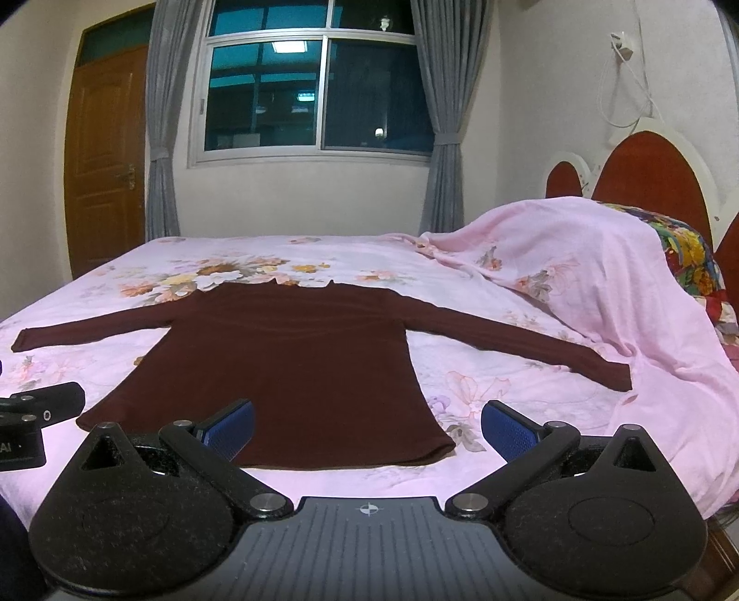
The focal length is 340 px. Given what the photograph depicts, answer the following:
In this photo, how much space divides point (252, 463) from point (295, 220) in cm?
196.8

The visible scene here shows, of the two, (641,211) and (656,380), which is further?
(641,211)

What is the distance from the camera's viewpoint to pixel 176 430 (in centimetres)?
8.1

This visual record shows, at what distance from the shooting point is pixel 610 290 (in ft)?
1.784

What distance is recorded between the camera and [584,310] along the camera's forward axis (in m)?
0.596

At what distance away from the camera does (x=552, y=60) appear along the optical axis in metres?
1.221

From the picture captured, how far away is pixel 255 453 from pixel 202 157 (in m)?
2.195

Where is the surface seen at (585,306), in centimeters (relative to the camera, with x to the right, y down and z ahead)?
(43.9, -3.1, 59.3)

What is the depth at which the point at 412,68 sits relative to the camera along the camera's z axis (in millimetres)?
1835

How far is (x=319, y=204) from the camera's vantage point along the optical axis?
2.054 m

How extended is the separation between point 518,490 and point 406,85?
7.983ft

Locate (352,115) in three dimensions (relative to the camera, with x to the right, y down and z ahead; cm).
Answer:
(-9.8, -133.0, 193.4)

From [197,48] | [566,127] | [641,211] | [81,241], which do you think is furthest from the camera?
[81,241]

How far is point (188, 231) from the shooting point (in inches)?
78.04

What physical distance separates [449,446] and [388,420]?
0.072 metres

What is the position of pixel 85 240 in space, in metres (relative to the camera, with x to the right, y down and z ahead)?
(-2.081, -0.599, 1.855)

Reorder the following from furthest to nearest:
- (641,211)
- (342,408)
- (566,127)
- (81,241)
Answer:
(81,241)
(566,127)
(641,211)
(342,408)

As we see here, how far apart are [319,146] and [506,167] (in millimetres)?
1202

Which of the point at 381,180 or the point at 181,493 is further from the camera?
the point at 381,180

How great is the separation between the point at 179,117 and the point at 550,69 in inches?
87.92

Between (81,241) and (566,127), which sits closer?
(566,127)

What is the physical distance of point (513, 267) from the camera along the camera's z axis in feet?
2.726

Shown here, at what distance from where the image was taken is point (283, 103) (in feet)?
6.095
